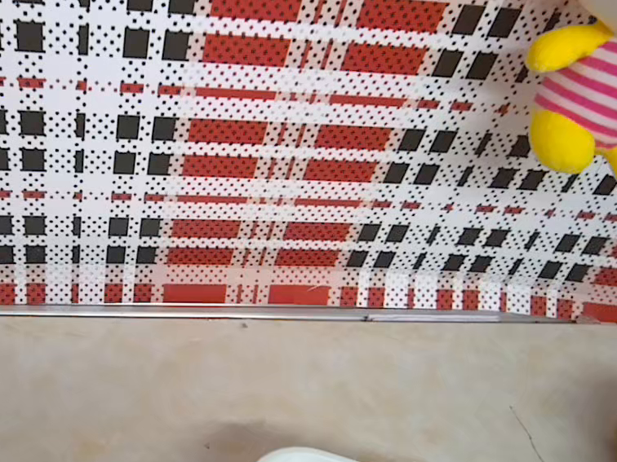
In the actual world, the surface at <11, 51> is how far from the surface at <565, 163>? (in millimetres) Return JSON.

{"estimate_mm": 417}

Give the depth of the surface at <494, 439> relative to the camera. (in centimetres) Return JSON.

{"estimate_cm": 53.8}

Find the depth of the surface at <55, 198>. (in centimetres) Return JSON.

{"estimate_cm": 45.4}

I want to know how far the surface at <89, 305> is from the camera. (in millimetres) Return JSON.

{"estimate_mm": 537}

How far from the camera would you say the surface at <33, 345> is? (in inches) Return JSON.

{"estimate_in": 17.3}

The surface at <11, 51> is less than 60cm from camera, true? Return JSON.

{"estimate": true}

